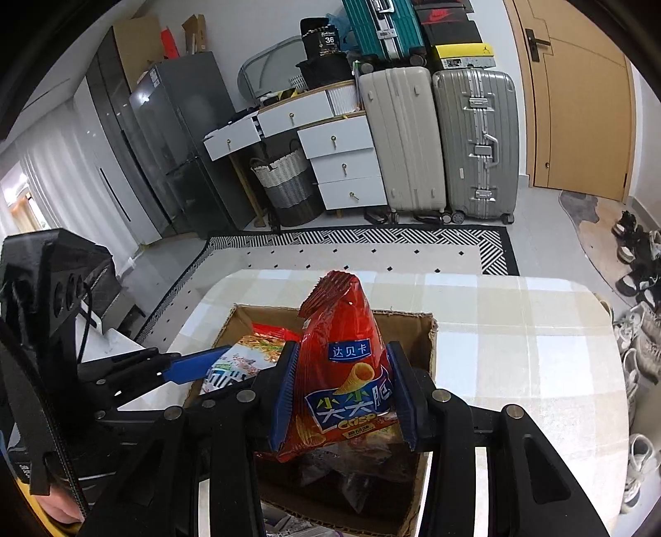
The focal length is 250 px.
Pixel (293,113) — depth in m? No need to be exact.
1.0
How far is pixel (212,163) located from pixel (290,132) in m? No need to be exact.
0.6
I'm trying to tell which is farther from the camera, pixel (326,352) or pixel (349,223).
pixel (349,223)
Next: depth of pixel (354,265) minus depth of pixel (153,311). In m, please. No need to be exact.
-0.4
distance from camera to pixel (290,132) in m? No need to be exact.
1.3
